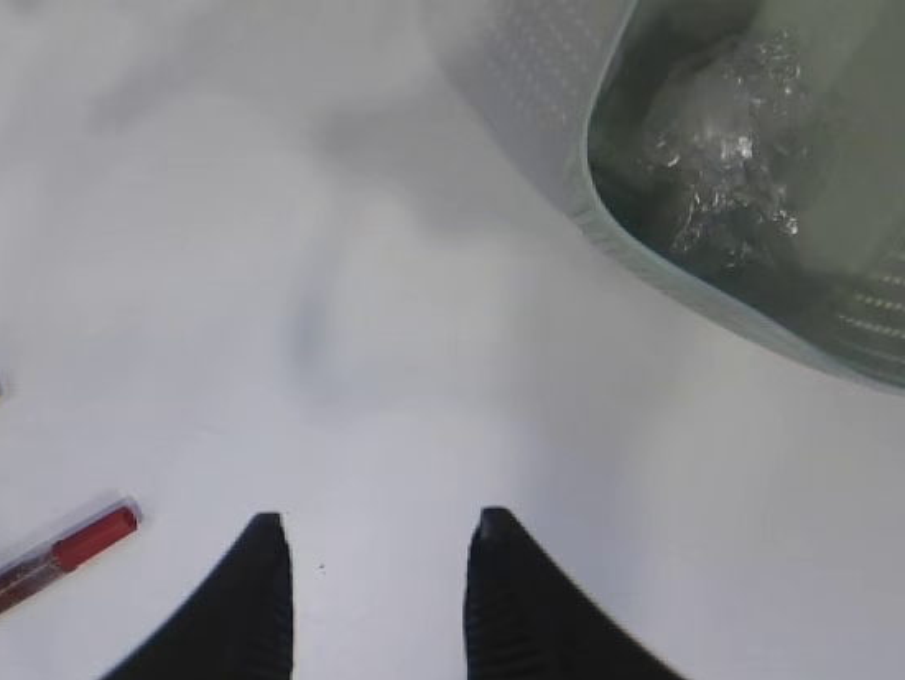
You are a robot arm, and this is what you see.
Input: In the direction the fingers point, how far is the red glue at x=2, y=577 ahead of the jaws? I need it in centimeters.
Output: about 17.5 cm
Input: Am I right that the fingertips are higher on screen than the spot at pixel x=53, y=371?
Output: no
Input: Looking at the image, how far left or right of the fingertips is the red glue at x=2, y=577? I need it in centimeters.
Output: 15.1 cm left
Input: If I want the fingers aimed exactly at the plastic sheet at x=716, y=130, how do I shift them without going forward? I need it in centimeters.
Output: 12.7 cm right, then 2.9 cm up
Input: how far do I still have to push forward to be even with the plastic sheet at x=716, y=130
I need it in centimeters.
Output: about 19.6 cm
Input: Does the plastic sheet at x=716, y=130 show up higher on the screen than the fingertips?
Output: yes
